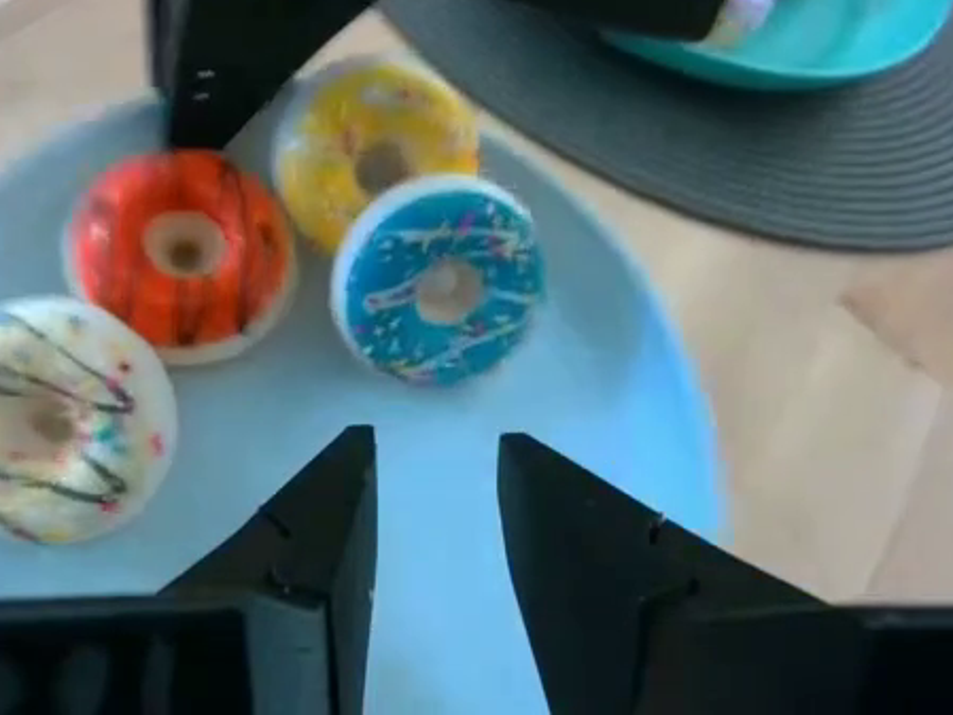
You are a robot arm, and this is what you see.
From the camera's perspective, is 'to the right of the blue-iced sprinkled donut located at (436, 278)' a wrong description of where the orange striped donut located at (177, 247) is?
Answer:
yes
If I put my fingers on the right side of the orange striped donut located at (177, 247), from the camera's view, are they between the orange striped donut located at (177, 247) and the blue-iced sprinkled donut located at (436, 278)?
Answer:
yes
